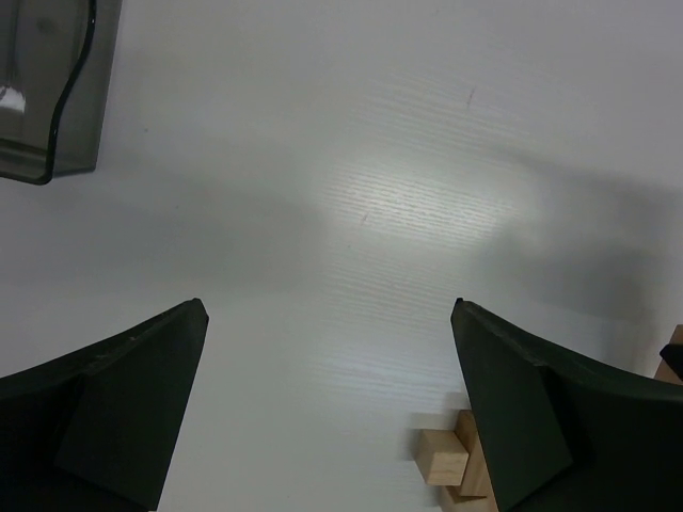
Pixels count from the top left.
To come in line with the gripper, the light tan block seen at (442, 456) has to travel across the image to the left.
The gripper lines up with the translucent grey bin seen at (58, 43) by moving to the left.
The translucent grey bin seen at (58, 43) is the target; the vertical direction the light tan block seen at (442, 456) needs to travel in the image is up.
